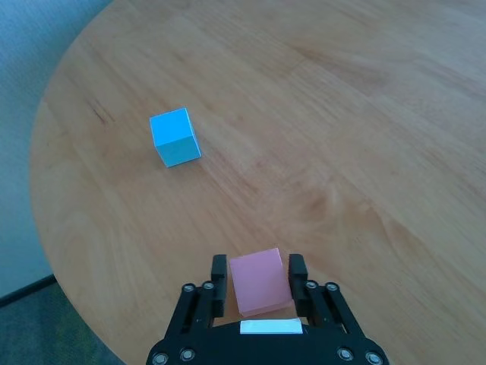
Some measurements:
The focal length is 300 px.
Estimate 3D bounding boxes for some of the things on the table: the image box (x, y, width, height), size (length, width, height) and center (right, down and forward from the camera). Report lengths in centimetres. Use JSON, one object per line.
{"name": "blue cube", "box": [150, 108, 51, 59], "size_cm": [3.1, 3.1, 3.1], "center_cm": [-5.3, -3.4, 24.1]}

